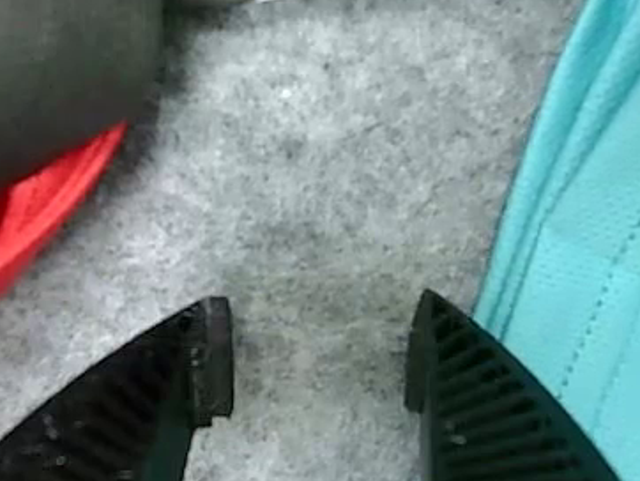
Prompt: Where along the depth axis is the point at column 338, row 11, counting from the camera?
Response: 5 inches

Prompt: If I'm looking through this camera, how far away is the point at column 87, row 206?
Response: 5 inches

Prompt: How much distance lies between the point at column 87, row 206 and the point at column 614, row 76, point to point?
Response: 3 inches

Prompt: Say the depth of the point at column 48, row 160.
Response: 4 inches

